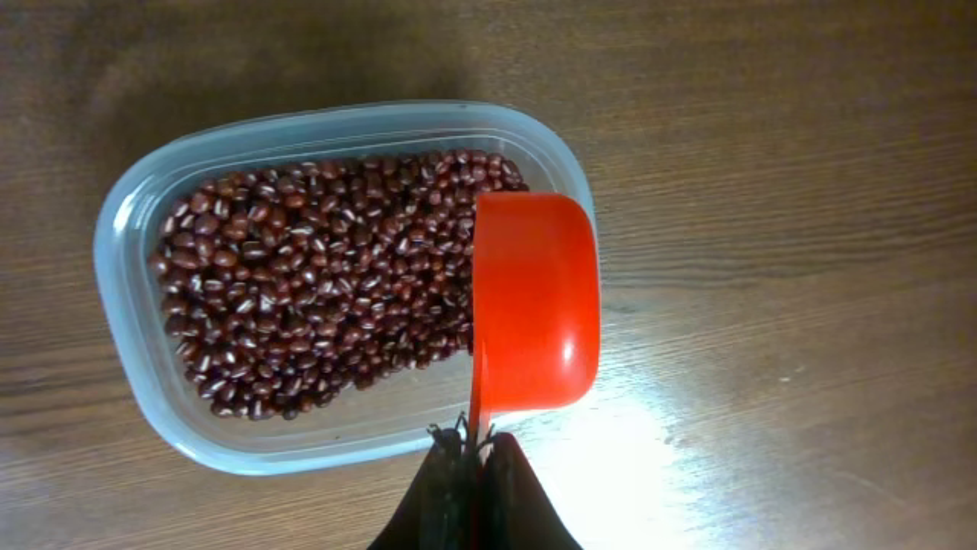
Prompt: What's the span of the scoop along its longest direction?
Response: around 2.1 inches

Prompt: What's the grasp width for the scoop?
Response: About 1.1 inches across.

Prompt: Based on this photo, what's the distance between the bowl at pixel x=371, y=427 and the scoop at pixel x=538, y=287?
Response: Estimated: 4.1 inches.

